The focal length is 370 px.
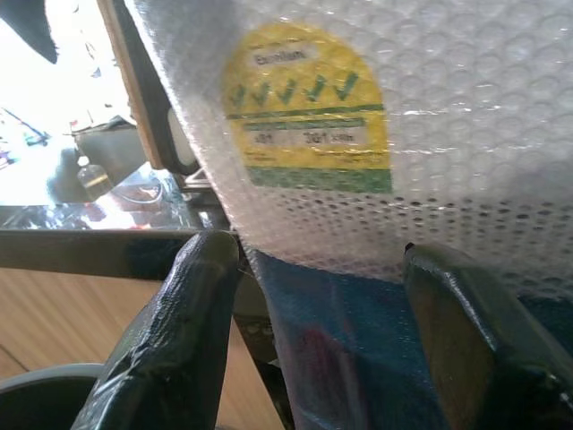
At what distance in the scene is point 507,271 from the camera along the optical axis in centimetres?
18.3

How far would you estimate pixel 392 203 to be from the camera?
17.8 centimetres

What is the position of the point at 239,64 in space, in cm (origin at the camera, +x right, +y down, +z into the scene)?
(-2.2, -6.8, 16.3)

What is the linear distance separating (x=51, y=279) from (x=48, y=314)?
130 millimetres

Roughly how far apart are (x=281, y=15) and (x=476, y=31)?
71mm

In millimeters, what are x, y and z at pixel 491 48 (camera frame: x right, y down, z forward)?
(69, -57, 122)

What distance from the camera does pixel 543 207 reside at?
15.2 cm

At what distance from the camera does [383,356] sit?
0.862 ft

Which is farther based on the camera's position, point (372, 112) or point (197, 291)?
point (372, 112)

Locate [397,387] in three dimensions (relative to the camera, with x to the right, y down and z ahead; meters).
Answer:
(0.080, 0.128, 0.270)

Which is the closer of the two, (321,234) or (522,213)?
(522,213)

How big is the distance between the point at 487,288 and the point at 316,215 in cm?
13.9

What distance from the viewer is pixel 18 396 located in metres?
0.21

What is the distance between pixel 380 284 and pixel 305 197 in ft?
0.24

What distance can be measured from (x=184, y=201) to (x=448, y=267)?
18.93 inches

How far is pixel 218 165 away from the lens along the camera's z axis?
0.21m

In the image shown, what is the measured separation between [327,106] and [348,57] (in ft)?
0.07

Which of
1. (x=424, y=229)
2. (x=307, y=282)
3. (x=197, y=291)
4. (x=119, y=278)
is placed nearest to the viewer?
(x=197, y=291)

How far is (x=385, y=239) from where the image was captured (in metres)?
0.20

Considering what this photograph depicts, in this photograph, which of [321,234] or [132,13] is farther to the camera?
[321,234]

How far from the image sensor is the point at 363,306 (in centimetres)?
24.6

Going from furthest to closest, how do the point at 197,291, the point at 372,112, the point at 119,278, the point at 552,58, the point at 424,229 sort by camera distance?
the point at 119,278 > the point at 424,229 > the point at 372,112 > the point at 552,58 > the point at 197,291

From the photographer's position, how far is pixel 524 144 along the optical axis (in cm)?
13.8
